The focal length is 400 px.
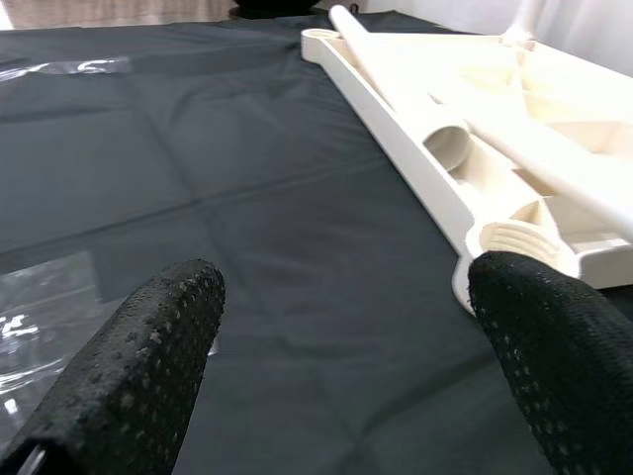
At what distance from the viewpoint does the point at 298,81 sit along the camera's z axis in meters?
0.467

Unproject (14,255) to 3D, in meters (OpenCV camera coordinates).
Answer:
(-0.170, 0.011, 0.220)

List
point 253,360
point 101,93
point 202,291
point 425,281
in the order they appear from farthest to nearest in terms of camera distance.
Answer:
point 101,93, point 425,281, point 253,360, point 202,291

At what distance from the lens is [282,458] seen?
0.146 meters

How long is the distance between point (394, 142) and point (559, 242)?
157mm

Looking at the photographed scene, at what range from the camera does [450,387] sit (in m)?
0.173

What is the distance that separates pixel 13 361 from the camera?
0.556 ft

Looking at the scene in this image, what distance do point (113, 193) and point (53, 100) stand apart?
0.189 meters

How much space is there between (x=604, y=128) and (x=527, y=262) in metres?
0.365

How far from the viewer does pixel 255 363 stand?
17.7cm

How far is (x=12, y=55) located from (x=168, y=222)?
1.344 ft

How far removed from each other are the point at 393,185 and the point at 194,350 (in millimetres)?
243

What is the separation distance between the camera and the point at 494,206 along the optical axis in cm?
27.0

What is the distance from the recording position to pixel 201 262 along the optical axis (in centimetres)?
9.3

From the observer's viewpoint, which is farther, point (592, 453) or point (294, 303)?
point (294, 303)

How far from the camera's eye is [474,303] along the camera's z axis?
100 millimetres

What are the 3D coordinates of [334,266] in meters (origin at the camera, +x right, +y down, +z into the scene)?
(0.008, 0.018, 0.228)

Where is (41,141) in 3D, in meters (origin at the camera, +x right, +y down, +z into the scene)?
(-0.226, -0.076, 0.322)

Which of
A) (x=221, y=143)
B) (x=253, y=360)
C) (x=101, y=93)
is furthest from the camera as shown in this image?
(x=101, y=93)

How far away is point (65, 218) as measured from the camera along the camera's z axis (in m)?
0.249

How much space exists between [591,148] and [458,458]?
33.8cm

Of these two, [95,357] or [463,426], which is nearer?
[95,357]

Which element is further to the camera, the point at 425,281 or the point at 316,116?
the point at 316,116
